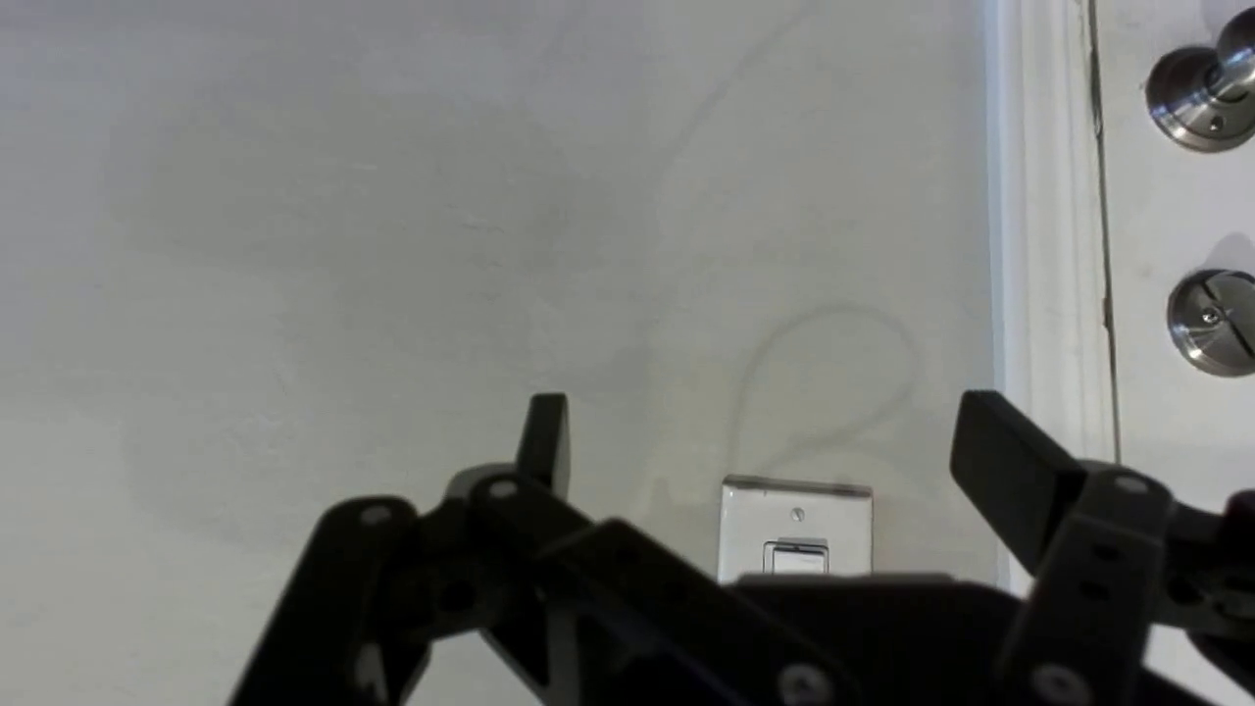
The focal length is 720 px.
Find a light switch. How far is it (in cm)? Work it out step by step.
Position in the image: (751, 526)
Edge pixels: (718, 528), (872, 531)
Span in pixels = sqrt((872 - 718)^2 + (531 - 528)^2) = 154 px
Actual span ≈ 8.1 cm
Distance from the camera = focal length * actual span / span in pixels = 720 * 8.1 / 154 = 37.9 cm
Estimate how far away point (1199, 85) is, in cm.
42.9
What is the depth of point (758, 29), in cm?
44.6
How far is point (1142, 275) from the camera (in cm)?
42.1
